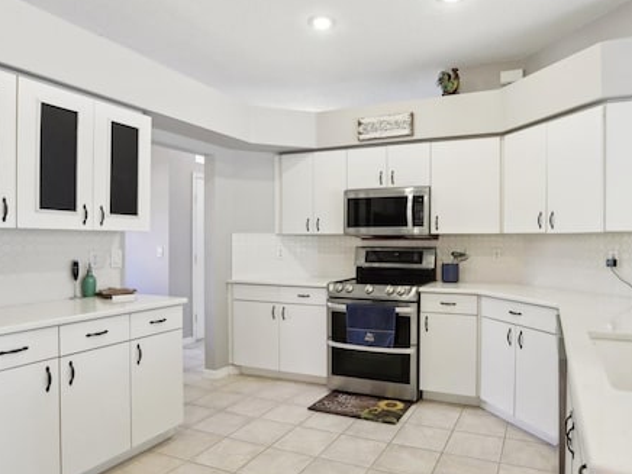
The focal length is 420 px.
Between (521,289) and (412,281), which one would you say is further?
(412,281)

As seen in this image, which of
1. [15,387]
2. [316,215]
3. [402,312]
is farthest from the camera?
[316,215]

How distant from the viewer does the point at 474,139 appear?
3449 mm

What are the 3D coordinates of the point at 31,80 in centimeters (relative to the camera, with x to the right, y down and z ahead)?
(-145, -81, 238)

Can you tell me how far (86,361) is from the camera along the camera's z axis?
2362 mm

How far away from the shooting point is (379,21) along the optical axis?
115 inches

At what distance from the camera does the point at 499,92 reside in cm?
330

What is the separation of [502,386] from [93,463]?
2.57 metres

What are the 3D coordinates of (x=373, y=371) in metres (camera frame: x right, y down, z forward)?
(0.49, 1.13, 3.50)

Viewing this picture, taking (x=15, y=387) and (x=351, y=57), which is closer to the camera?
(x=15, y=387)

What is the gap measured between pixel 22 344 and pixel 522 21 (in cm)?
349

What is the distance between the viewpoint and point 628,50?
2.32 meters

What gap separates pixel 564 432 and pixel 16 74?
3.18 metres

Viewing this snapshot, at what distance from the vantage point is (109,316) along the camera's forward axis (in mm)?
2489

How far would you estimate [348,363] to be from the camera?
360 cm

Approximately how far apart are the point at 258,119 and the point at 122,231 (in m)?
1.63

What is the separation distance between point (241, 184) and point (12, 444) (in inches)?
111

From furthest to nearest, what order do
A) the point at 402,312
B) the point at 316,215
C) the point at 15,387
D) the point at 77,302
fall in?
1. the point at 316,215
2. the point at 402,312
3. the point at 77,302
4. the point at 15,387

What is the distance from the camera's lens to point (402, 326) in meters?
3.38

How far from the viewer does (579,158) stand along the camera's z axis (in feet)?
8.65

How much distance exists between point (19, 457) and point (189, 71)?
323cm

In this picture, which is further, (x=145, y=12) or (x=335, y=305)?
(x=335, y=305)

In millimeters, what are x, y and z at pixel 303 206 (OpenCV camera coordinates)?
(-103, -303, 4255)
